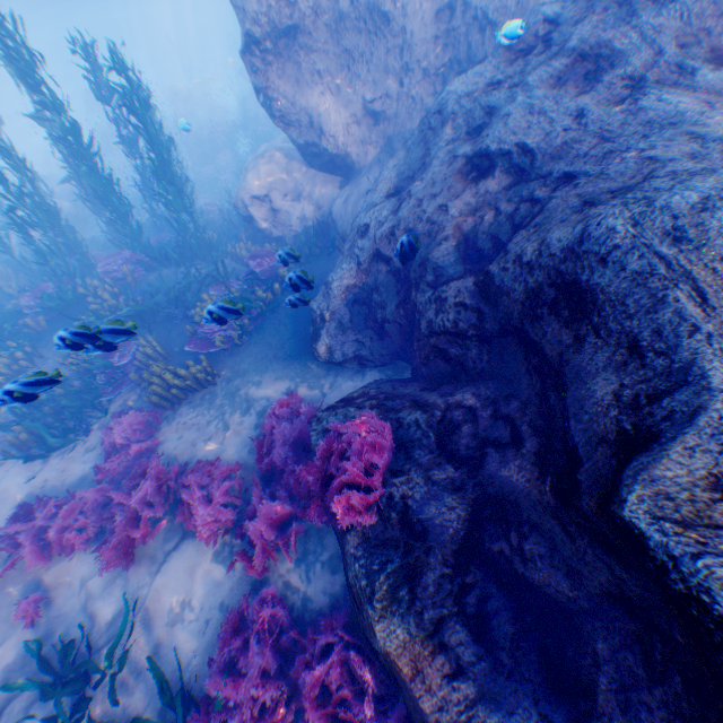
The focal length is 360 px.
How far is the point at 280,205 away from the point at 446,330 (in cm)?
829

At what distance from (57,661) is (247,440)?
3.86 metres

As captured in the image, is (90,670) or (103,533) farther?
(103,533)

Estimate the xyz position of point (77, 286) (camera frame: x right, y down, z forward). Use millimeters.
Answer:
(-8394, -2219, 10680)

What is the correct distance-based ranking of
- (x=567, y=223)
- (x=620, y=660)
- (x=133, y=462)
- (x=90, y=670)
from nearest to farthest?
(x=620, y=660)
(x=567, y=223)
(x=90, y=670)
(x=133, y=462)

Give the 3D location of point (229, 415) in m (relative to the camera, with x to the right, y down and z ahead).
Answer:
(-2.56, 1.04, 7.04)

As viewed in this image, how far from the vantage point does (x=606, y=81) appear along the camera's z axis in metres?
5.11

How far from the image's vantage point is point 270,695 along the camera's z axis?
4164mm

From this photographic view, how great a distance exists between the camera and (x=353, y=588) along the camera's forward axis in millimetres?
3963

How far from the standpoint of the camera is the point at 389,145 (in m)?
10.3

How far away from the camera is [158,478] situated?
609cm

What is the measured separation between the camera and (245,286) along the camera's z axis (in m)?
9.55

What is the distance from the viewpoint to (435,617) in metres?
3.51

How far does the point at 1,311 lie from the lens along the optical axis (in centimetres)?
1111

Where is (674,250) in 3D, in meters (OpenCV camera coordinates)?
(2.59, -0.92, 2.99)

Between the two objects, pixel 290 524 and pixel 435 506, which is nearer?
pixel 435 506

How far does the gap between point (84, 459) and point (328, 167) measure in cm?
970

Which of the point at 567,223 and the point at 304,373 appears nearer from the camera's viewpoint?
the point at 567,223

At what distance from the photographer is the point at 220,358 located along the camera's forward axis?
27.9 ft

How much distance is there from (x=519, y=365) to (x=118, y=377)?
918 cm

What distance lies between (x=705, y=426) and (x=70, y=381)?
11.8m

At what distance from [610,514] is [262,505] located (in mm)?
4227

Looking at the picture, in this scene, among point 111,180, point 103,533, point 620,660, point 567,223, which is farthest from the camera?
point 111,180
